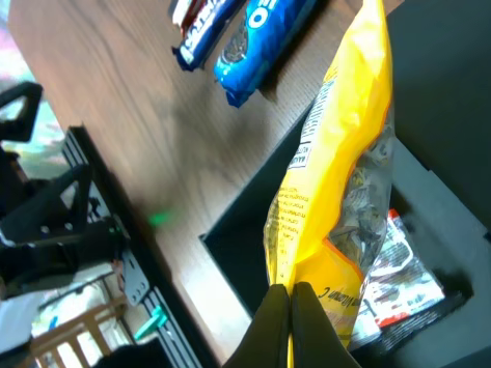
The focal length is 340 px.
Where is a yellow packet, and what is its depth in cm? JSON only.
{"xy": [345, 123], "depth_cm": 9.0}
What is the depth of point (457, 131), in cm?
17.2
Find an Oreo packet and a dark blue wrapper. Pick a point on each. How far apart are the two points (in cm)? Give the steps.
Oreo packet: pixel (273, 21), depth ~ 26.0 cm
Dark blue wrapper: pixel (195, 58), depth ~ 35.3 cm
Gap in the image plane ~ 8.5 cm
Depth gap = 35.3 - 26.0 = 9.3 cm
Distance = sqrt(gap in the image plane**2 + depth gap**2) = sqrt(8.5**2 + 9.3**2) = 12.6 cm
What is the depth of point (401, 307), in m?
0.251
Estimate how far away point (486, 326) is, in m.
0.238
